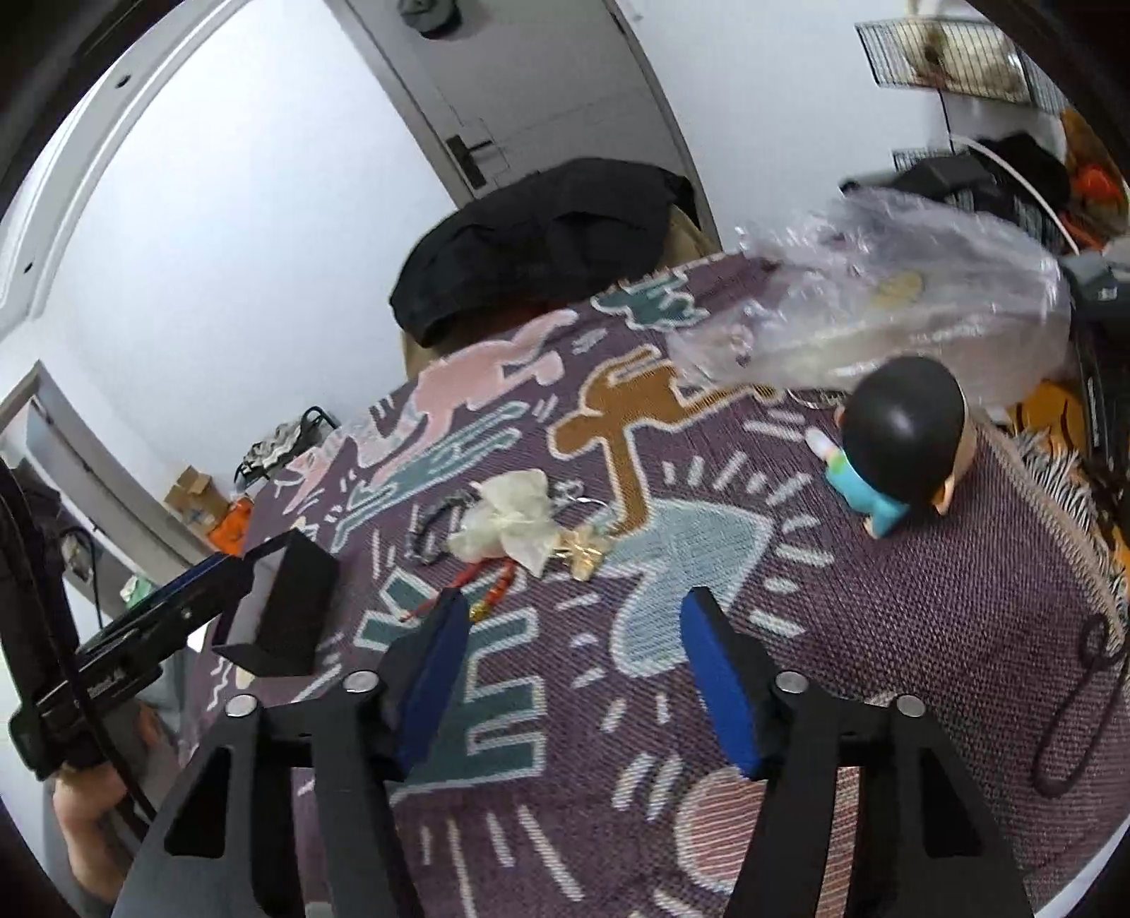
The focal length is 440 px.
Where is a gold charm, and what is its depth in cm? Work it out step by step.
Position in the image: (583, 546)
Edge pixels: (570, 564), (595, 528)
Apparent size = sqrt((595 - 570)**2 + (564 - 528)**2) = 44 px
True size ~ 2.7 cm
Depth = focal length * true size / apparent size = 440 * 2.7 / 44 = 27.0 cm
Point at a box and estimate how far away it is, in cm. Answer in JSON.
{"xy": [205, 495], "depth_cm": 187.4}
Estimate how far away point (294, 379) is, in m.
1.66
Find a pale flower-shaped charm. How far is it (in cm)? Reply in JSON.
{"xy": [512, 517], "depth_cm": 27.1}
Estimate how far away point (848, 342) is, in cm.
17.7
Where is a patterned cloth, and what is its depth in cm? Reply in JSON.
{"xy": [574, 785], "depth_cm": 16.4}
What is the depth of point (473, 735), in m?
0.20
